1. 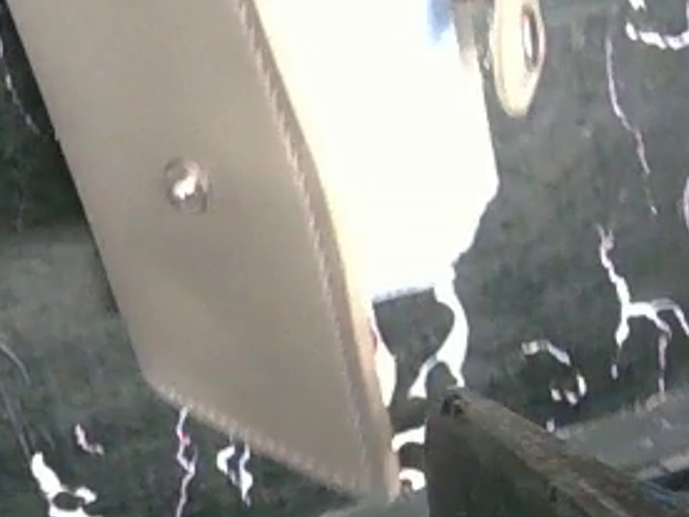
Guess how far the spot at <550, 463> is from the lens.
Maybe 117 mm.
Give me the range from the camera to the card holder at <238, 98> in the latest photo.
137 mm, roughly.
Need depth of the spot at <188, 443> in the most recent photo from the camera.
244 mm, roughly.
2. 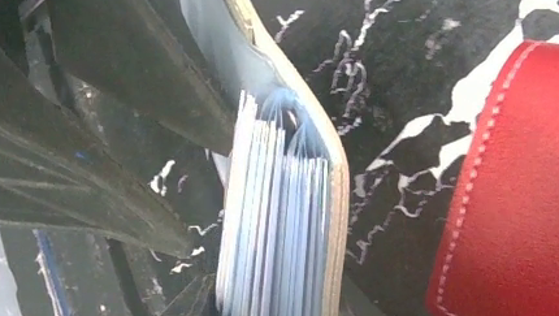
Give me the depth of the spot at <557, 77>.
Roughly 122 mm.
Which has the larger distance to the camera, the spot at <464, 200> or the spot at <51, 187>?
The spot at <51, 187> lies farther out.
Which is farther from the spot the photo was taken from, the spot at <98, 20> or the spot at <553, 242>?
It would be the spot at <98, 20>.
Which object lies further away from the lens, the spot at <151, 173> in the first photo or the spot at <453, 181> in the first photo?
The spot at <453, 181> in the first photo is the farther one.
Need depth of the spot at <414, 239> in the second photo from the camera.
Roughly 177 mm from the viewpoint.
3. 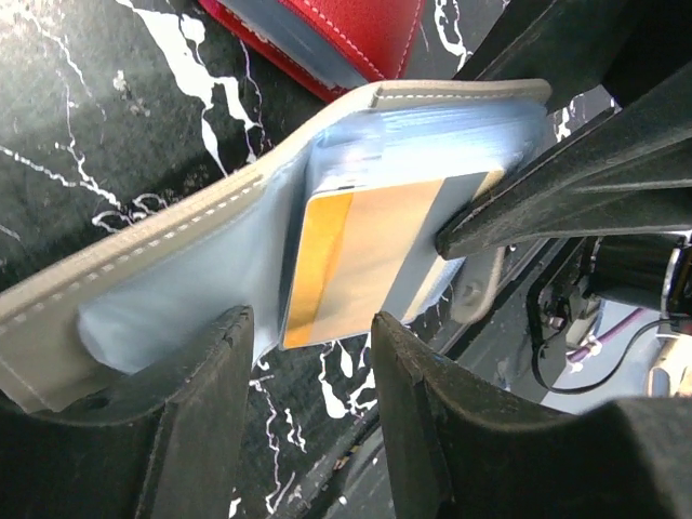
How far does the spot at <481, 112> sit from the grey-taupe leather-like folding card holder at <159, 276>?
My estimate is 92 mm.
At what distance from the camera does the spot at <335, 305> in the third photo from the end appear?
It's roughly 150 mm from the lens.
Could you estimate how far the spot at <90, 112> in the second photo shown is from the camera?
Roughly 318 mm.
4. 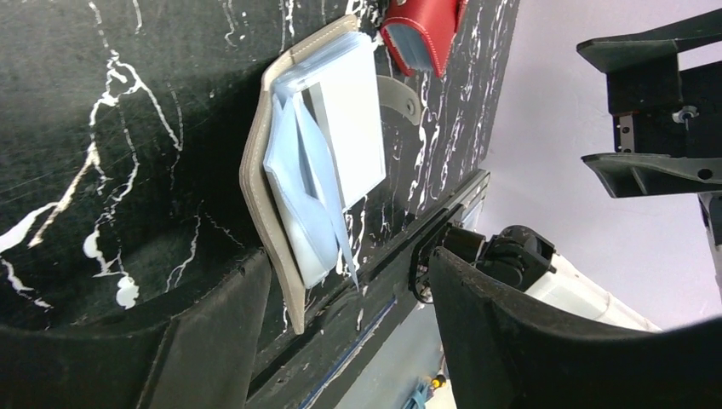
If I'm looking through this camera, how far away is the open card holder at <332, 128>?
Its depth is about 195 mm.
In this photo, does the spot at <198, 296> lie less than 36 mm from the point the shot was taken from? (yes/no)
No
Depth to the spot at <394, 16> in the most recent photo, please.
Around 240 mm.
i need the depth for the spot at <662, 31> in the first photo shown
I'd say 244 mm.
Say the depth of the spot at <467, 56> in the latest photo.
Looks like 445 mm.
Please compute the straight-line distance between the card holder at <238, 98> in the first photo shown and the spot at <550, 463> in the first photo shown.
It comes to 57 mm.
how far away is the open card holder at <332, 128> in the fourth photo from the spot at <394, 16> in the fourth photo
Approximately 101 mm.
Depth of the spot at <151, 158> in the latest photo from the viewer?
It's 139 mm away.
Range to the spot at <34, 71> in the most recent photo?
That's 102 mm.
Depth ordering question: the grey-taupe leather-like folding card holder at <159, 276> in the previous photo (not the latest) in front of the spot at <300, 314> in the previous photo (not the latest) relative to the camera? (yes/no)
Yes
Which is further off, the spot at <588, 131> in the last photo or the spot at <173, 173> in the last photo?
The more distant is the spot at <588, 131> in the last photo.
